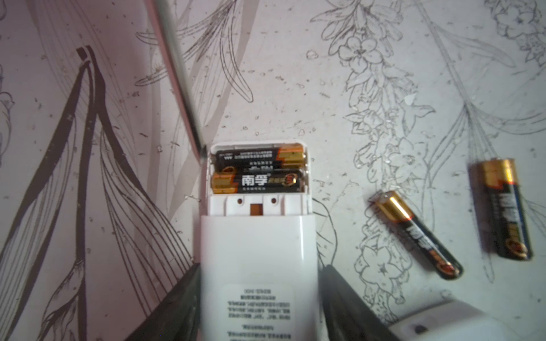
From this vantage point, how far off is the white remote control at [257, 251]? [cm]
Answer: 8.2
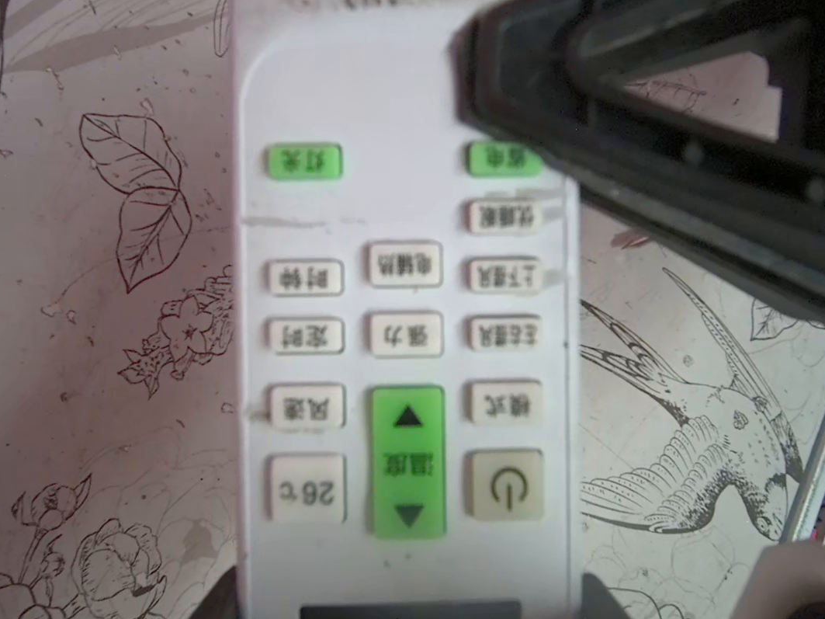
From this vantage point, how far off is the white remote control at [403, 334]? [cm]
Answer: 8.0
